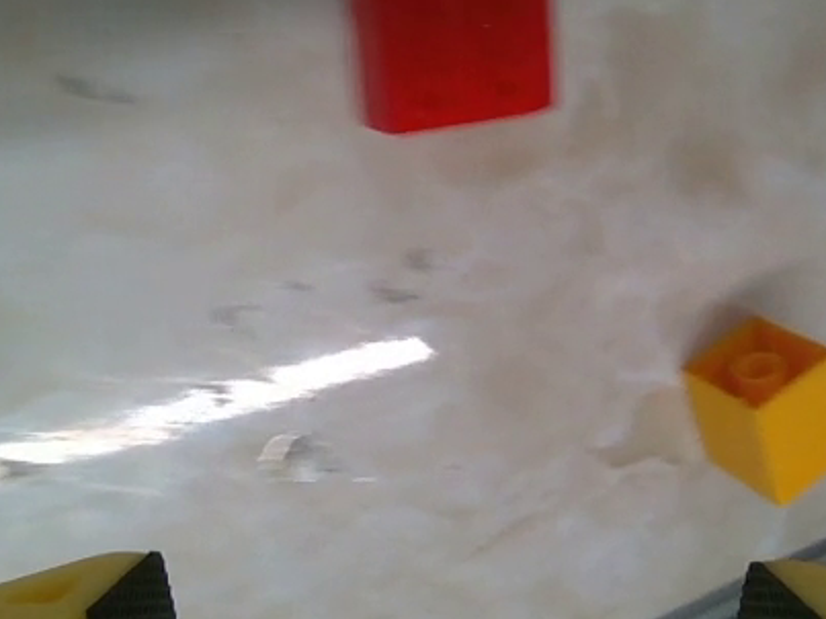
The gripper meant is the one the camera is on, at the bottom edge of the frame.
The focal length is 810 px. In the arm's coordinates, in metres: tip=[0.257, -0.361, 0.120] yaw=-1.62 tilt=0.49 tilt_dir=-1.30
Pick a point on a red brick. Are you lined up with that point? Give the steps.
Red brick: pixel (447, 44)
Going straight down, the gripper lands at: (247, 329)
Offset right in the image ~ 0.039 m
Offset up in the image ~ 0.061 m
Image right, in the arm's axes = (cos(yaw), sin(yaw)) = (cos(-1.62), sin(-1.62)) = (-0.049, -0.999)
Image up, in the arm's axes = (-sin(yaw), cos(yaw)) = (0.999, -0.049)
Move = offset right * image right + offset up * image up = 0.039 * (-0.049, -0.999) + 0.061 * (0.999, -0.049) = (0.059, -0.042) m
New position = tip + move = (0.257, -0.361) + (0.059, -0.042) = (0.316, -0.403) m
Length of the move = sqrt(0.059**2 + (-0.042)**2) = 0.072 m
Lined up (within 0.02 m)? 0.072 >= 0.02, so no
